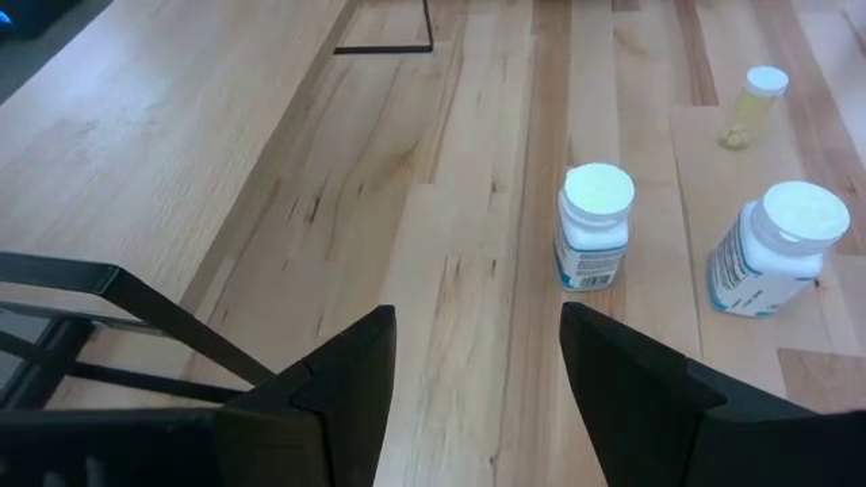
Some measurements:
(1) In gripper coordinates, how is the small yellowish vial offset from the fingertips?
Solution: 0.223 m right; 0.058 m up; 0.234 m forward
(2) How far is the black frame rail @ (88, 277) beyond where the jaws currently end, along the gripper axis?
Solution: About 0.033 m
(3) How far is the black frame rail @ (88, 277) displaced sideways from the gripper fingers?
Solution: 0.125 m left
